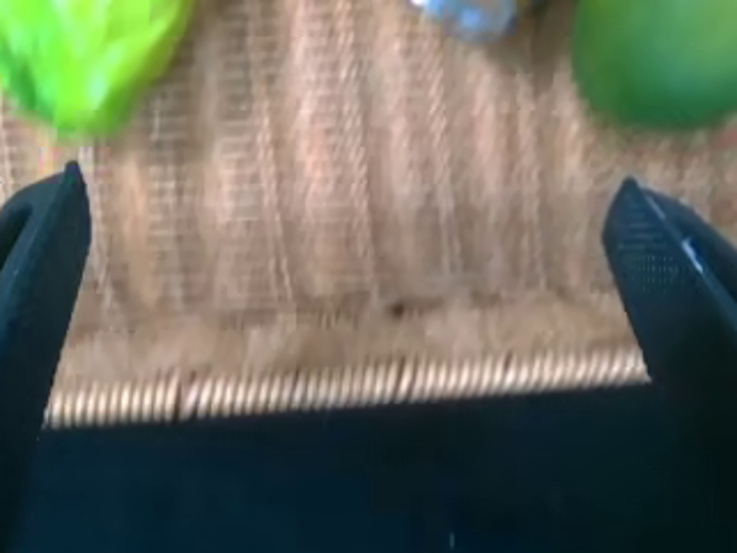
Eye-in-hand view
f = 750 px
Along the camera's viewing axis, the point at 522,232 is 25.0 cm out.
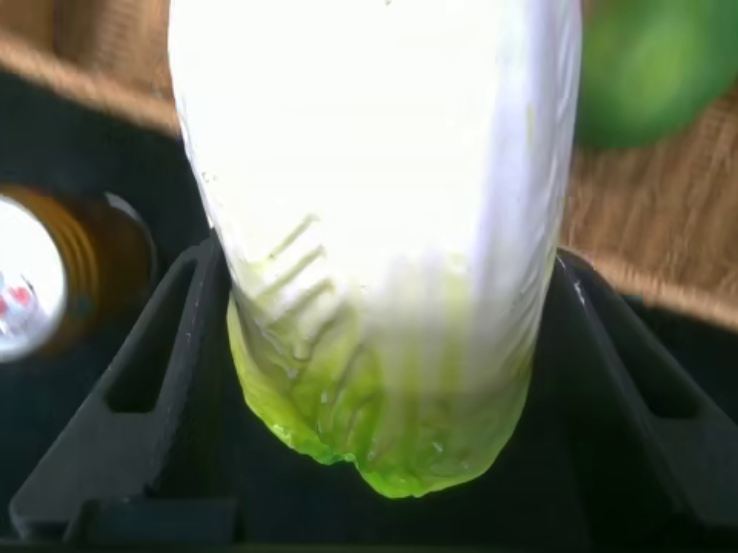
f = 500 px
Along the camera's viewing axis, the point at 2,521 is 27.1 cm out.
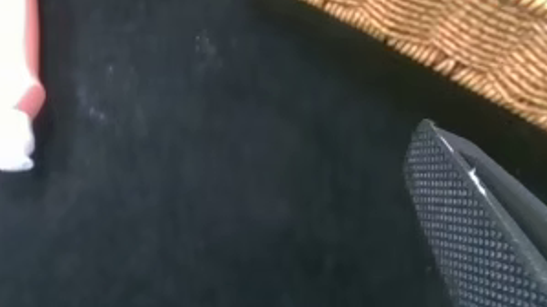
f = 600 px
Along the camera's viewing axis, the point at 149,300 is 23.8 cm out.
